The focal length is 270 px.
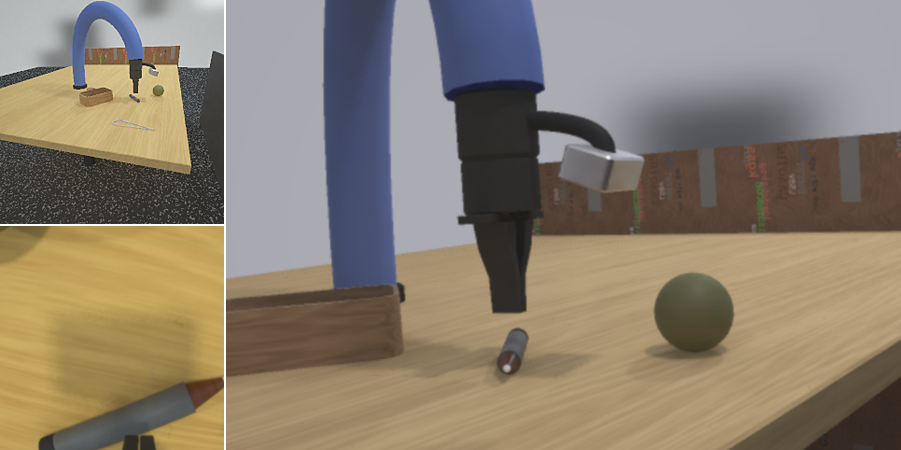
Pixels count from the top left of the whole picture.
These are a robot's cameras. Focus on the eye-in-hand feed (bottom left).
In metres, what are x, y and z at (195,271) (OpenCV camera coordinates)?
(0.037, -0.031, 0.115)

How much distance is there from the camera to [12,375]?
0.449ft

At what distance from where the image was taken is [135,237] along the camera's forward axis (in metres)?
0.114

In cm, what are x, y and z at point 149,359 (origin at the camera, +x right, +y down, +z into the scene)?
(1.8, 1.0, 12.8)

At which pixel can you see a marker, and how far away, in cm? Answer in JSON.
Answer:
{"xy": [129, 420], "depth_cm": 12.1}

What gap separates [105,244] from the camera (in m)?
0.116

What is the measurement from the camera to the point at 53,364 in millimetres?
133

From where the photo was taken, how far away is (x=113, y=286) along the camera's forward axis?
12.0 centimetres

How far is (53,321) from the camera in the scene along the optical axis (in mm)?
127

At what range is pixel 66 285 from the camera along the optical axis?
0.122 meters

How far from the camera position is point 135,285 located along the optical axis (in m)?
0.119
